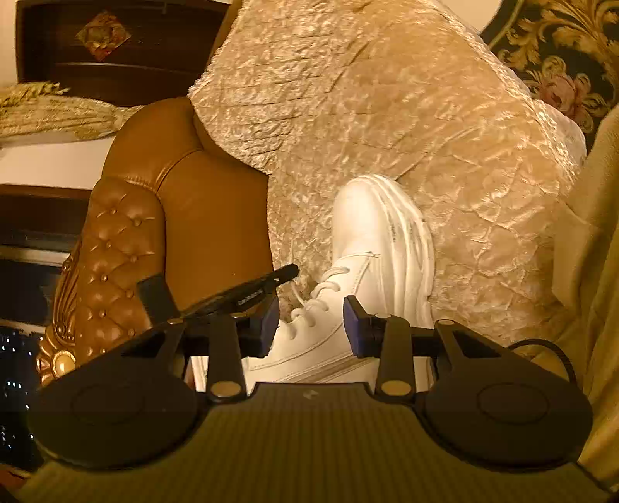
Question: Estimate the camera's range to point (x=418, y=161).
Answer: Around 28 centimeters

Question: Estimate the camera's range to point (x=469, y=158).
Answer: Around 23 centimeters

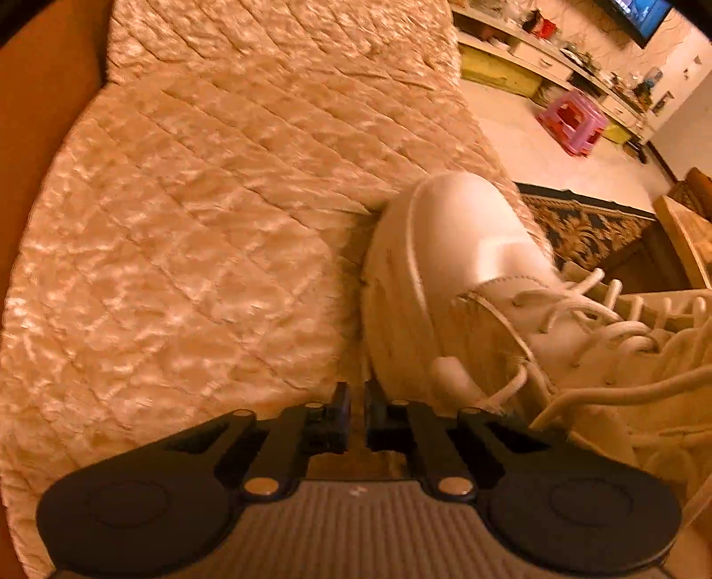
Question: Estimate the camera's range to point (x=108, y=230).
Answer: Around 19 centimeters

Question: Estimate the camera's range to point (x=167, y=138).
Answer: Around 23 centimeters

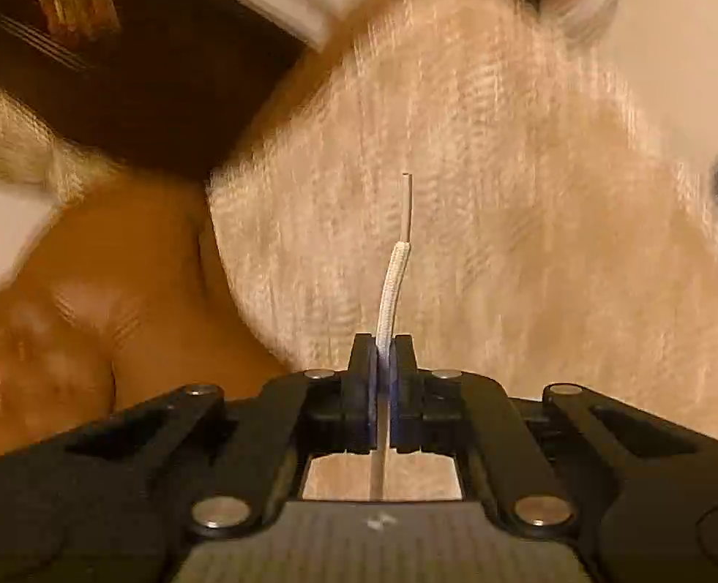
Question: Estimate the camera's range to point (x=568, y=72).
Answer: Around 62 centimeters

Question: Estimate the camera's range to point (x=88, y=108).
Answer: Around 192 centimeters

